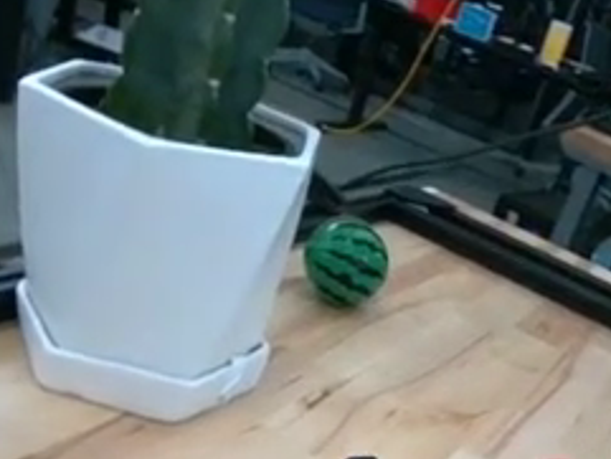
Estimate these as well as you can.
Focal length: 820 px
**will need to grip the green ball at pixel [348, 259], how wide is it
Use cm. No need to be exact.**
My estimate is 6 cm.

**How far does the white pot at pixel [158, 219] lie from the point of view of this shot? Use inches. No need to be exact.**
Close to 14 in.

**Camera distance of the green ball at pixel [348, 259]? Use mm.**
Depth: 578 mm.

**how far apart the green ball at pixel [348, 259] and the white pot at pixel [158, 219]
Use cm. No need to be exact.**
Looks like 23 cm.

